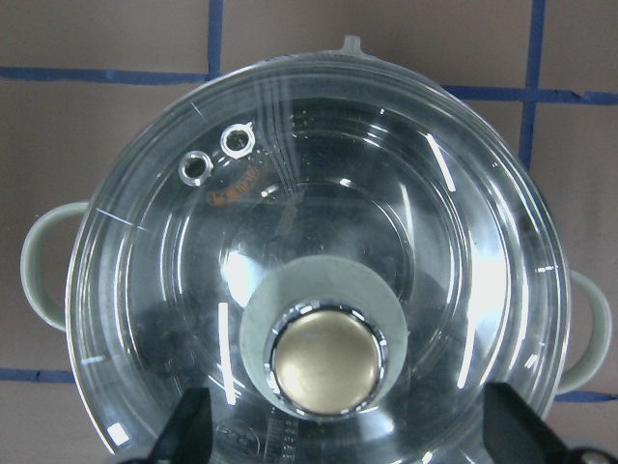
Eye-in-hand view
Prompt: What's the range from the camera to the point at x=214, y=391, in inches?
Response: ~9.3in

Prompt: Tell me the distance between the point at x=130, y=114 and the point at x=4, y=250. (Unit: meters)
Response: ~0.149m

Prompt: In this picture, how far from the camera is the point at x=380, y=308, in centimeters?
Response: ~17.4cm

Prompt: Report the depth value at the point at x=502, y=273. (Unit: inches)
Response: ~8.7in

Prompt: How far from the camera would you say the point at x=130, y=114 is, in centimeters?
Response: ~33.8cm

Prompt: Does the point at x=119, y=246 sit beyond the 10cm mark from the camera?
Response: yep

